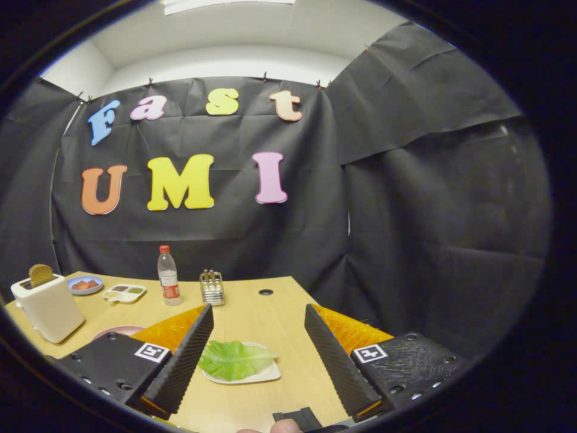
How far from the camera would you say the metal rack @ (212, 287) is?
It's roughly 56.1 centimetres from the lens.
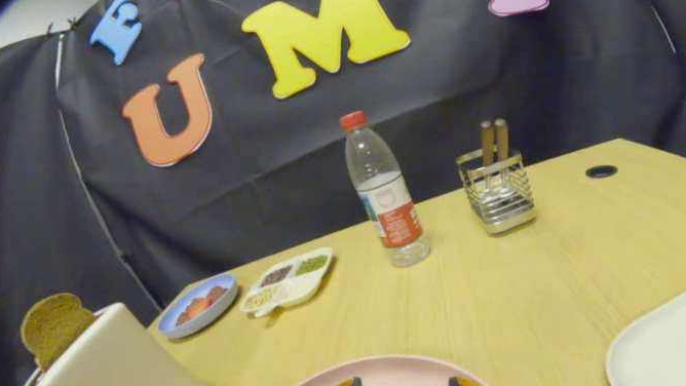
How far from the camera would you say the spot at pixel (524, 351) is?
It's roughly 19.6 centimetres from the lens.
